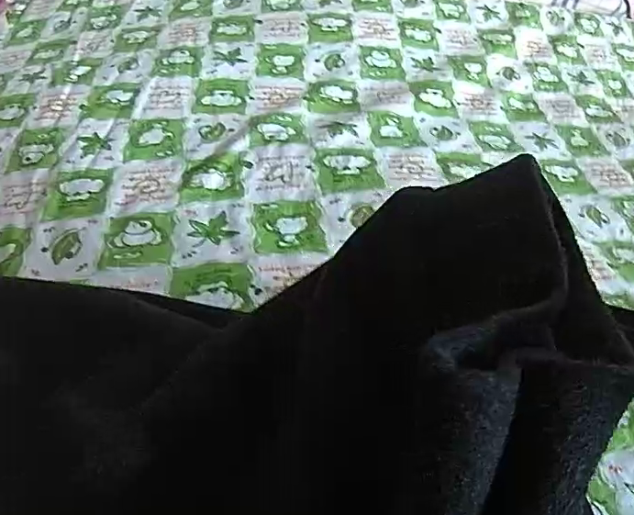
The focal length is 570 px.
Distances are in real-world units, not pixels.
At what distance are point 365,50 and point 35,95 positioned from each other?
26.7 centimetres

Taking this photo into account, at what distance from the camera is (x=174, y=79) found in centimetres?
40.6

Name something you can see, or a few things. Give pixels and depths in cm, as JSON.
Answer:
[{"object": "green-and-white checked bedsheet", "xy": [302, 130], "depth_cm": 37.7}]

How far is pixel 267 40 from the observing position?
1.477 ft

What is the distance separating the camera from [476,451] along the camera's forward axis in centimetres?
7.6

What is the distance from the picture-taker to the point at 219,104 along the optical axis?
395mm

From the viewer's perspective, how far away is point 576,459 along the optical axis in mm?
75

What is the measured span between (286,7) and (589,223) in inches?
12.90

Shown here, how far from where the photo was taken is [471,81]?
18.19 inches

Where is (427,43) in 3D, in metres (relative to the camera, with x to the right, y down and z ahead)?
(0.089, -0.197, 0.485)

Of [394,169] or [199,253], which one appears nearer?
[199,253]

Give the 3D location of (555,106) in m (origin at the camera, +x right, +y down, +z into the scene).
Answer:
(0.202, -0.143, 0.462)

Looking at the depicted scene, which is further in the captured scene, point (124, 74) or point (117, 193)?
point (124, 74)

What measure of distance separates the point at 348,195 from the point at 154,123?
5.76 inches

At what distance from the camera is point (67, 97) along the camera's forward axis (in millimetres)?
382

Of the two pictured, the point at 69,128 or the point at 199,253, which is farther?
the point at 69,128

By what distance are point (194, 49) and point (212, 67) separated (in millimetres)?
33

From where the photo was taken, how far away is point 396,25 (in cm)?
48.9
